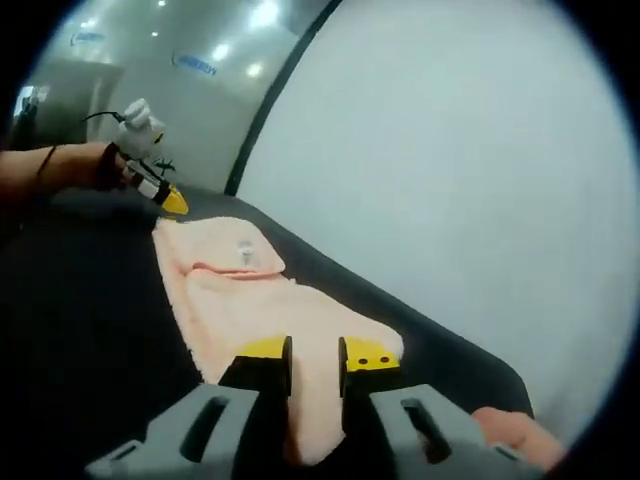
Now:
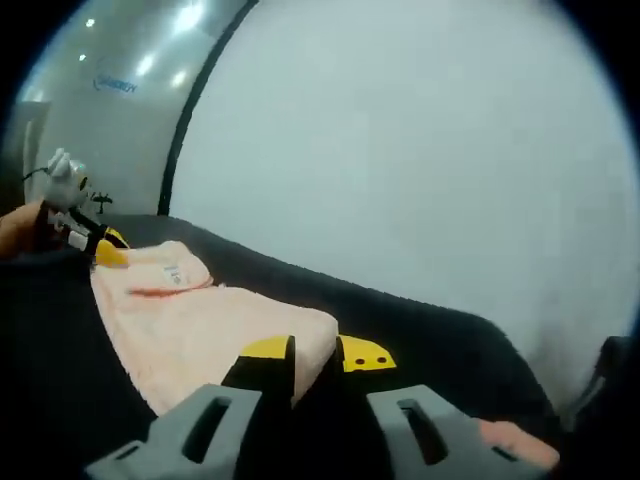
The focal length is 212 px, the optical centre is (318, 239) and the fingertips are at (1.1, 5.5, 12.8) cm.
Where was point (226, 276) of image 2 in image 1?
[299, 273]
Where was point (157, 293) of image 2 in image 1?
[225, 269]
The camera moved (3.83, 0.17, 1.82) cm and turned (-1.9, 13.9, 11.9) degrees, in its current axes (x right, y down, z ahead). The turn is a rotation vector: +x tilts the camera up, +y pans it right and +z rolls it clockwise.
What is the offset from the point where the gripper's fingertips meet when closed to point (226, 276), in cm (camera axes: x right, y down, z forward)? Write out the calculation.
Match in image 1: (299, 273)
Lens distortion: too large to triangulate
Depth ~ 32.7 cm
Right of the camera ~ -15.5 cm
Down from the camera ~ 6.2 cm
From the fingertips = (right, down, depth) - fingertips = (-15.5, 6.2, 32.7) - (1.1, 5.5, 12.8) = (-16.6, 0.7, 19.9) cm
If I closed now, would that point be between the fingertips? no
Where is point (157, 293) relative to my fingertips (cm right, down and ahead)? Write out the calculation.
Match in image 1: (225, 269)
Lens distortion: too large to triangulate
Depth ~ 18.0 cm
Right of the camera ~ -18.0 cm
Down from the camera ~ 6.0 cm
From the fingertips = (right, down, depth) - fingertips = (-18.0, 6.0, 18.0) - (1.1, 5.5, 12.8) = (-19.1, 0.5, 5.2) cm
If I closed now, would that point be between the fingertips? no
